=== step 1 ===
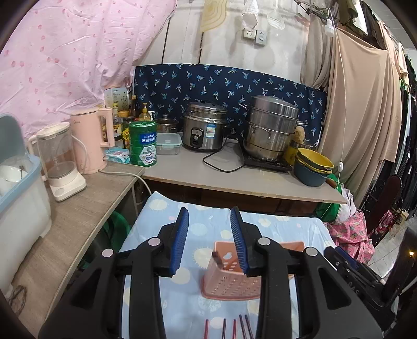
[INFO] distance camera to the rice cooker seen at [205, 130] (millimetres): 830
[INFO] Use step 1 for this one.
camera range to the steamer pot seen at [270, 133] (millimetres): 723
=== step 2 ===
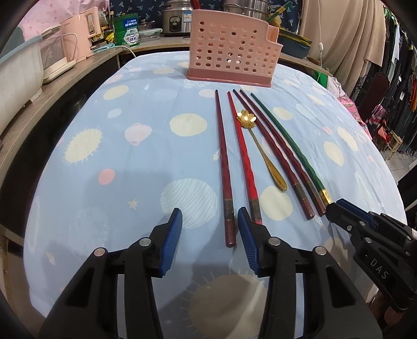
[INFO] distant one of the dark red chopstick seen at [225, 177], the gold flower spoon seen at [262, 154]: gold flower spoon
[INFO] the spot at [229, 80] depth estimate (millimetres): 283
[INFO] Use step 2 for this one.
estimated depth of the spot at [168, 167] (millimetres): 153
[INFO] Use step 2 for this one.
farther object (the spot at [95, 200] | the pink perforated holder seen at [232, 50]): pink perforated holder seen at [232, 50]
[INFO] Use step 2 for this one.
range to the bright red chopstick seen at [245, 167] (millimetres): 158
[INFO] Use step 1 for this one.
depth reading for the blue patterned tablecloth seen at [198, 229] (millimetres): 441
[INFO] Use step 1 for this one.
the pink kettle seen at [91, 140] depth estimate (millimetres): 469
